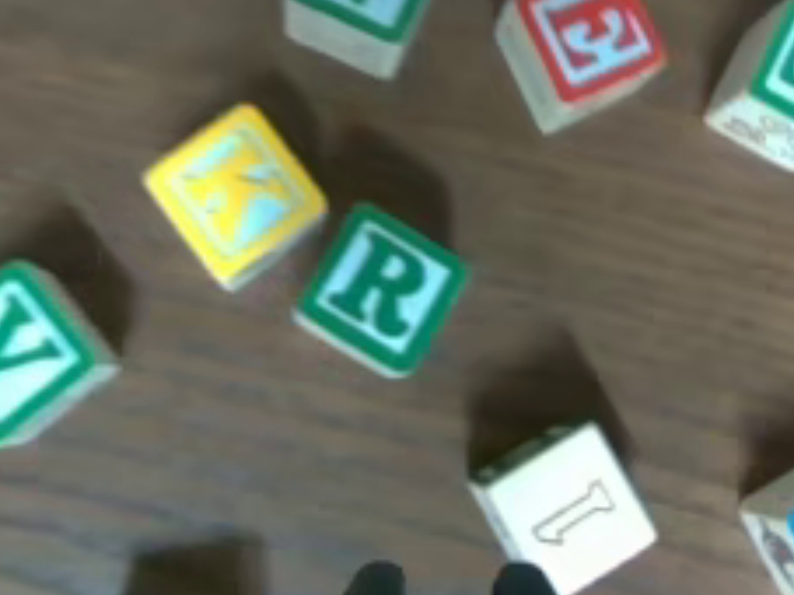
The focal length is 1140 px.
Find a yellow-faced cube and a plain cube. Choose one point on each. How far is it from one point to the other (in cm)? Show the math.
Yellow-faced cube: pixel (239, 197), depth ≈ 25.5 cm
Plain cube: pixel (557, 502), depth ≈ 25.5 cm
Difference across the image ≈ 9.9 cm
Depth difference = 25.5 - 25.5 = 0.0 cm
Distance = √(difference across the image² + depth difference²) = √(9.9² + 0.0²) = 9.9 cm
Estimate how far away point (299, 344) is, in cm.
28.2
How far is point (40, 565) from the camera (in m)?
0.268
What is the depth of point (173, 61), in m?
0.288
